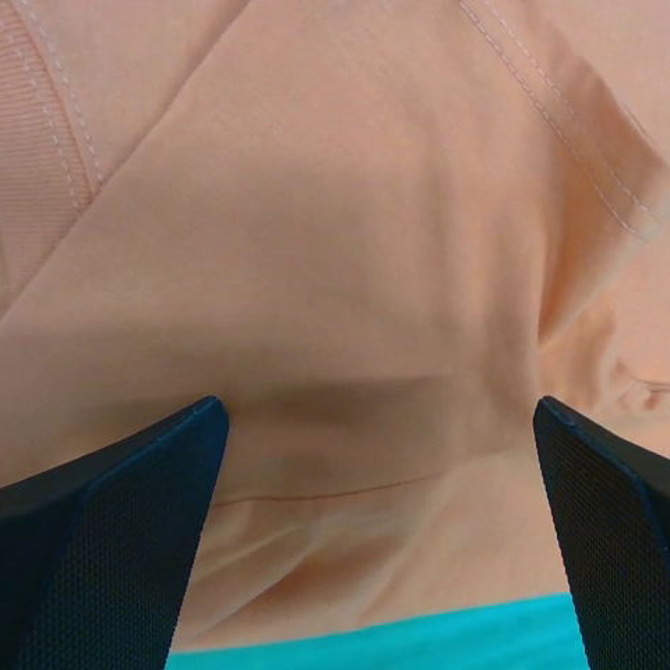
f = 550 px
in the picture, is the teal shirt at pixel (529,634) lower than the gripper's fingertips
Yes

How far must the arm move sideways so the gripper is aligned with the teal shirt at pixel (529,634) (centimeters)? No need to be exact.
Right by 6 cm

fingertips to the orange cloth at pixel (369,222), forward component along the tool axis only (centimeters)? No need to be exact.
About 4 cm

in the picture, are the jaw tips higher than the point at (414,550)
Yes

